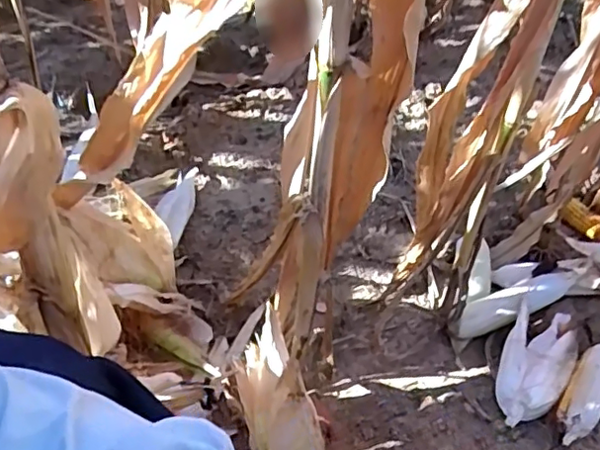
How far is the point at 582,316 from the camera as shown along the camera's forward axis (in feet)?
3.265

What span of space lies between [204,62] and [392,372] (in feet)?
2.088

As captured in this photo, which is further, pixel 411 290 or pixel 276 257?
pixel 411 290

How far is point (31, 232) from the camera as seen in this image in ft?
1.330

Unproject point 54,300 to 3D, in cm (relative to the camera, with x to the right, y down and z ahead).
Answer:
(-18.7, 5.8, 45.2)

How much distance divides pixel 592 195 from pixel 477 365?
0.596 m

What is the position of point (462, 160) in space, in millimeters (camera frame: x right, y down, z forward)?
(208, -82, 731)

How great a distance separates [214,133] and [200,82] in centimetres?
14.4

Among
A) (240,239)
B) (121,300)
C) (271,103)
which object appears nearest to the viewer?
(121,300)

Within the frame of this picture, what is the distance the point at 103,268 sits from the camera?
77.8 centimetres

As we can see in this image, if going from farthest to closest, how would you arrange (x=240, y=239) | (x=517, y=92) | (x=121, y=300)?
(x=240, y=239) → (x=121, y=300) → (x=517, y=92)

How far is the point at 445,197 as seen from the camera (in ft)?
2.543

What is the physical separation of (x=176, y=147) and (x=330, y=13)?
0.736 meters

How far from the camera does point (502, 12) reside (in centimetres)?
62.5

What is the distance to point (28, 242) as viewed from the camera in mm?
406

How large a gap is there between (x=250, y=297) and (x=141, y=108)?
45.0cm

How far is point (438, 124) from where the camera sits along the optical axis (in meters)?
0.759

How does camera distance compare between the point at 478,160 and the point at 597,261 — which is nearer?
the point at 478,160

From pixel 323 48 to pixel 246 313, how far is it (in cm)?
55.0

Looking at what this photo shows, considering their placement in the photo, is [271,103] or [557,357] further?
[271,103]

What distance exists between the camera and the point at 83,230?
29.98 inches

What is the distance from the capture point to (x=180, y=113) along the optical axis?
115.1 cm

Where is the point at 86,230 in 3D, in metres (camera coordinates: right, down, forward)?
(-0.276, 0.008, 0.766)
